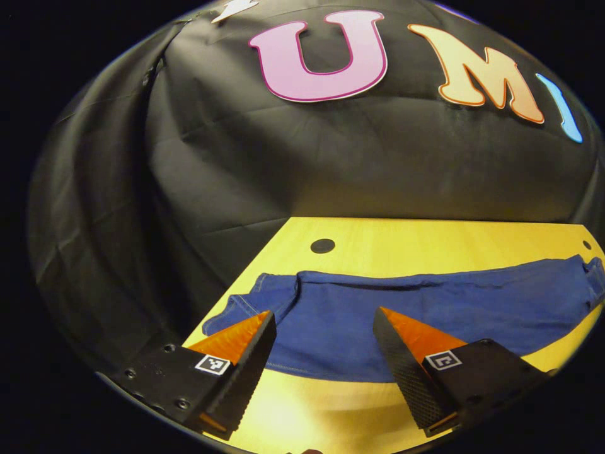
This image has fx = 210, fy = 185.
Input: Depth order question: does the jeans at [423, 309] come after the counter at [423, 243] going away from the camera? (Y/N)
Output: N
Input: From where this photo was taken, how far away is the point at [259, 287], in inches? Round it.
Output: 13
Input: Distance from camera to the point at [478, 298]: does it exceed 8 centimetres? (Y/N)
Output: Y
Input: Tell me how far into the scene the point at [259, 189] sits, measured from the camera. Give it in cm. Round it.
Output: 51
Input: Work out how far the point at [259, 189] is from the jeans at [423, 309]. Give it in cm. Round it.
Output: 47
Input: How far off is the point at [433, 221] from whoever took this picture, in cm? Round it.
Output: 41
